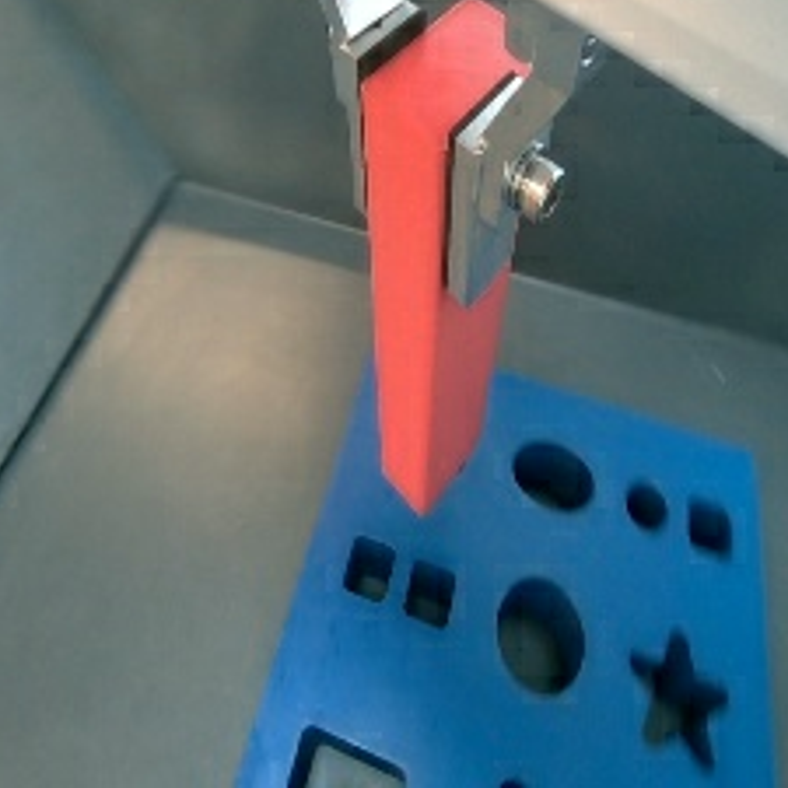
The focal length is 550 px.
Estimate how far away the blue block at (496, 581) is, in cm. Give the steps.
Real size ≈ 23.7 cm
Endpoints: (302, 581), (761, 581)
Apparent size = 761 - 302 = 459 px
Distance from the camera = focal length * real size / apparent size = 550 * 23.7 / 459 = 28.4 cm
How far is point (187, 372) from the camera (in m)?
0.40
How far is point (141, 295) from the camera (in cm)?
43.3
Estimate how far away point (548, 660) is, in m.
0.30
